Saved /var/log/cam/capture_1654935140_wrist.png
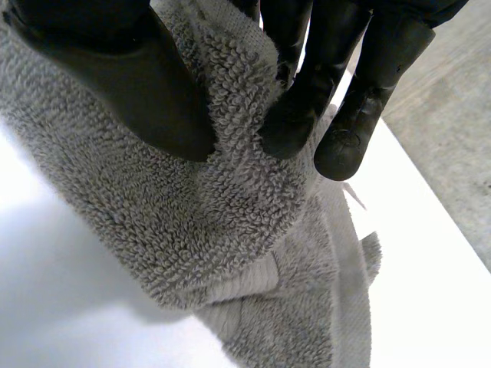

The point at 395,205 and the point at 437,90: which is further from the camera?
That would be the point at 437,90.
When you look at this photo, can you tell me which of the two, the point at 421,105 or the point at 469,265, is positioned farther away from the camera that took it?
Probably the point at 421,105.
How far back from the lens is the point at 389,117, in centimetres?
Roughly 60.1 cm from the viewpoint.
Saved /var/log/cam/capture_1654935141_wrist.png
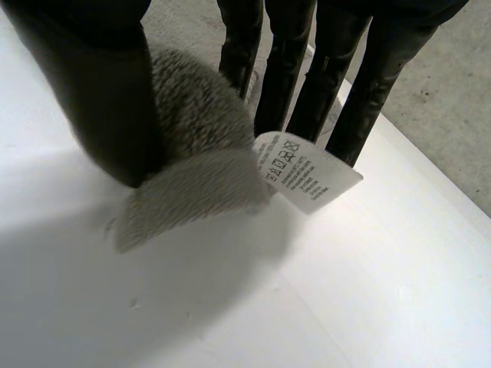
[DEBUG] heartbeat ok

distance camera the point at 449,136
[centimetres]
It's about 54.2 cm away.
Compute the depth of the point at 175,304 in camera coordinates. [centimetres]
Estimated at 10.5 cm.
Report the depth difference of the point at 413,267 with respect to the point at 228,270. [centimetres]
9.3 cm more distance.
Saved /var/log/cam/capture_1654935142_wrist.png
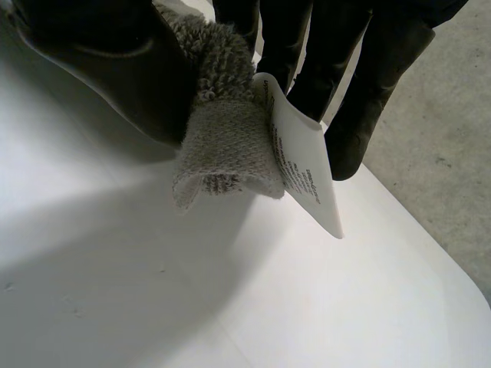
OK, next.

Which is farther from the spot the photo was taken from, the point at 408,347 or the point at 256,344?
Looks like the point at 408,347.
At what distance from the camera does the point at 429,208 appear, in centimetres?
Looks like 57.7 cm.
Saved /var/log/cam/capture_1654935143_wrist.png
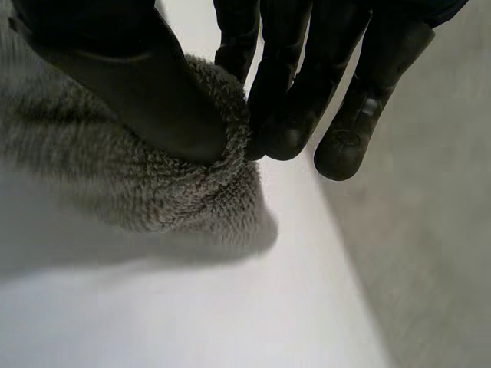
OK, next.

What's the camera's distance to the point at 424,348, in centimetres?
It's about 58.0 cm away.
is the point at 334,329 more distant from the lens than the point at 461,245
no
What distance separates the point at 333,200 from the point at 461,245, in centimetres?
Roughly 24.5 cm in a straight line.
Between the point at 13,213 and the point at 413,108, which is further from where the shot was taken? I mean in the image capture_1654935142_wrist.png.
The point at 413,108, by depth.
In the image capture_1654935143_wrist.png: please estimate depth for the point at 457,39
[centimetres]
Roughly 54.3 cm.
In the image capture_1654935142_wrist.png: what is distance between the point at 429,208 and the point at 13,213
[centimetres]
My estimate is 64.2 cm.
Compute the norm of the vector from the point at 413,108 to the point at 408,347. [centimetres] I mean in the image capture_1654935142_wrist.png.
Straight line: 45.1 cm.
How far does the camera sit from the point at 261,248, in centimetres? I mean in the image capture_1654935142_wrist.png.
About 21.6 cm from the camera.
